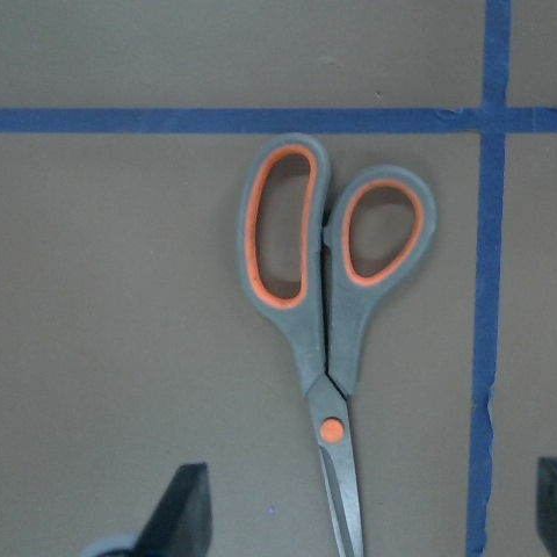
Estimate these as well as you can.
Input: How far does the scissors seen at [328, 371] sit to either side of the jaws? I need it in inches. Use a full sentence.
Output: With respect to the gripper tips, the lateral displacement of the scissors seen at [328, 371] is 0.5 in to the left.
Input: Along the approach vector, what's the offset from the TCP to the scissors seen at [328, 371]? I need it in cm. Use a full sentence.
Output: Depth-wise, along the approach, the scissors seen at [328, 371] lies in front of the fingers by 6.4 cm.
